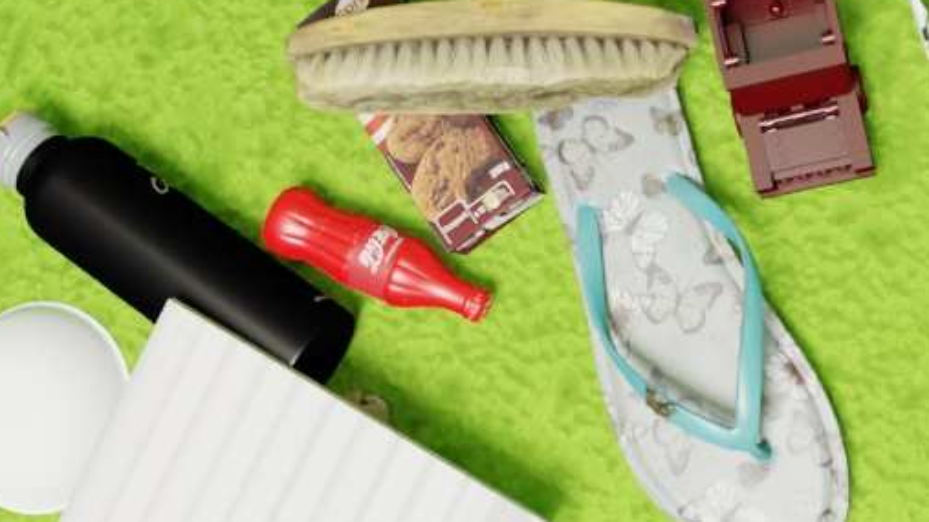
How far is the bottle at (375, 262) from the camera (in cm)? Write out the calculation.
Endpoints: (268, 210), (487, 311)
Physical span ~ 11.9 cm
Apparent span = sqrt((487 - 268)**2 + (311 - 210)**2) = 241 px
Focal length ~ 1680 px
Distance from the camera = focal length * physical span / apparent span = 1680 * 11.9 / 241 = 83.0 cm
